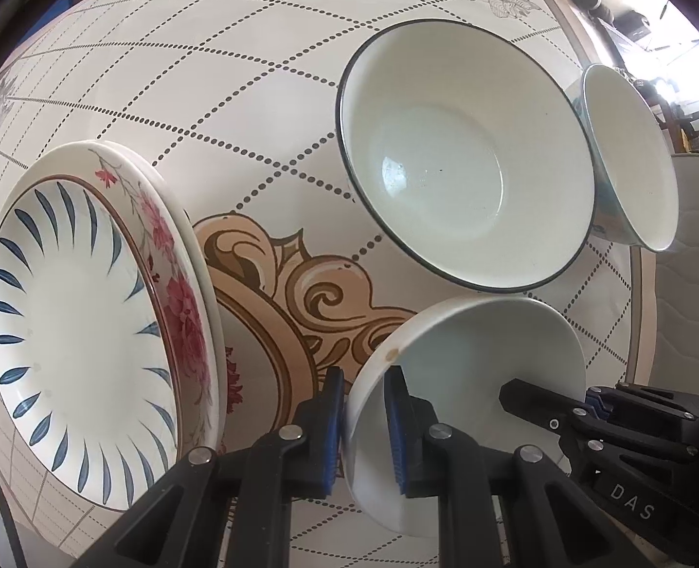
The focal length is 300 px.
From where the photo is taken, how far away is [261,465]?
6.4 cm

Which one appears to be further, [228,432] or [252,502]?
[228,432]

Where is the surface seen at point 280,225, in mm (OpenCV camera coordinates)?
(-34, -28, 140)

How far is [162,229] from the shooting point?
9.8 centimetres

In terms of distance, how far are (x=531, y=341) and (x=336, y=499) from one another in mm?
148

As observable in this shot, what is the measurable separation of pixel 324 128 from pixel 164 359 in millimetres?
134

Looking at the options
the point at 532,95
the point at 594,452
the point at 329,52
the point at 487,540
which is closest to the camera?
the point at 487,540

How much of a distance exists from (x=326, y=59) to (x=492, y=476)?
204 millimetres

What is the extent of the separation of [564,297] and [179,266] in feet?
0.707

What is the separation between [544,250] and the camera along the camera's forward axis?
4.12 inches

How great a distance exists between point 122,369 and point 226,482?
0.094 m

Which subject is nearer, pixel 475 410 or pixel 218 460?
pixel 218 460

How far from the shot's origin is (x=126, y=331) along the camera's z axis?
0.111 metres

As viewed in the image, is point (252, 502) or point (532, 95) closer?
point (252, 502)

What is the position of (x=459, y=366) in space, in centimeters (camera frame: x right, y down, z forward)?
(5.6, 4.2, 14.1)

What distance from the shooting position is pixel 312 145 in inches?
5.51

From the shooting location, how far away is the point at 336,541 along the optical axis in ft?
0.505

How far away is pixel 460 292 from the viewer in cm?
15.2

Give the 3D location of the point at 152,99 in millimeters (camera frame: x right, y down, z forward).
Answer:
(-122, -114, 127)

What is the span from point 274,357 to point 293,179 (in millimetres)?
89

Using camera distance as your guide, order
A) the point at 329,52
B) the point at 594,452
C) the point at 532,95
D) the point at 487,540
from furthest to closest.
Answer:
the point at 329,52
the point at 532,95
the point at 594,452
the point at 487,540

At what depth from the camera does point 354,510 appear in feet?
0.504

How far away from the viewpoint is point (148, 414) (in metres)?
0.112
